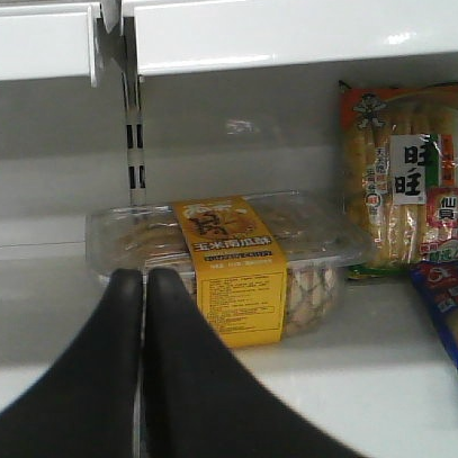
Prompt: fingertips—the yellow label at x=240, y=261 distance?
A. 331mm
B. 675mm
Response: A

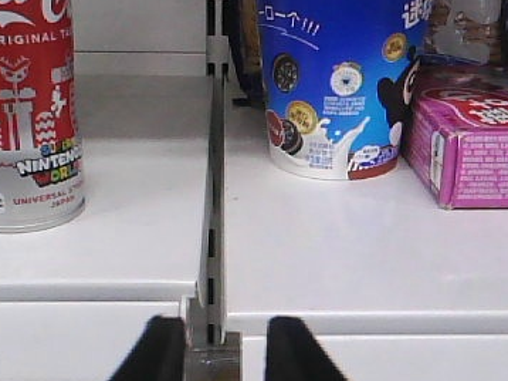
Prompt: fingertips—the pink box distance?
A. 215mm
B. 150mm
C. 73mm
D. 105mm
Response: A

